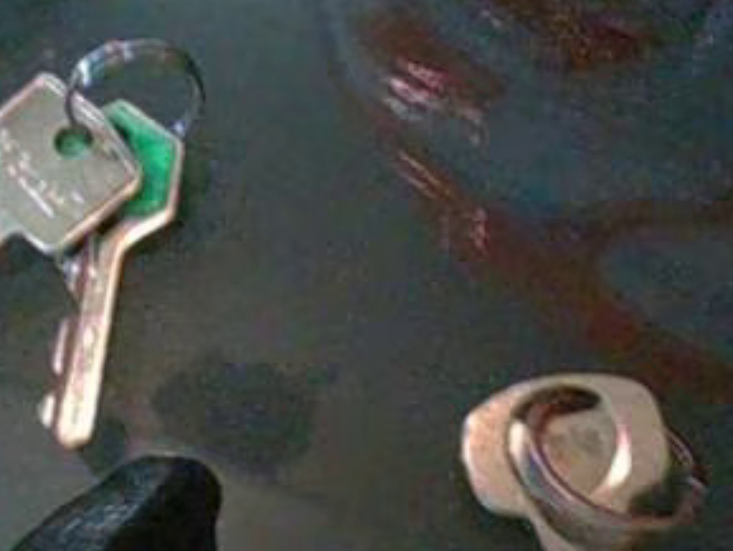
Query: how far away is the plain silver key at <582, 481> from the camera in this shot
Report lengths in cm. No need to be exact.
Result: around 13 centimetres
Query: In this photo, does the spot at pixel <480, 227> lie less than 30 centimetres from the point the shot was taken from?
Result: yes
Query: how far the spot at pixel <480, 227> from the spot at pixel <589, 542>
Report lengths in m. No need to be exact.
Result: around 0.05 metres
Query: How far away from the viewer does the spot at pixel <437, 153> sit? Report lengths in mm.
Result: around 156 millimetres
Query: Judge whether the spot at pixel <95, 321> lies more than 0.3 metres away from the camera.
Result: no
